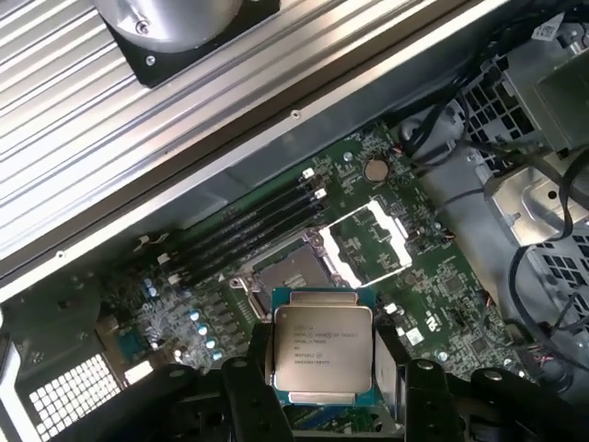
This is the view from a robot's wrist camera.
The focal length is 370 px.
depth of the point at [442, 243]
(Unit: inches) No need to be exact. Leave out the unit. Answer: 13
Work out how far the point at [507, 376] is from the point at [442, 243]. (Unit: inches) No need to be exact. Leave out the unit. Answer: 9
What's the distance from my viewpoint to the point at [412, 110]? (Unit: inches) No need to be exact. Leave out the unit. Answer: 13
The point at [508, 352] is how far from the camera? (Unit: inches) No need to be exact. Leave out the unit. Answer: 13
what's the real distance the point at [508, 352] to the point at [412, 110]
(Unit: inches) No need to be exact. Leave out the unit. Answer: 9
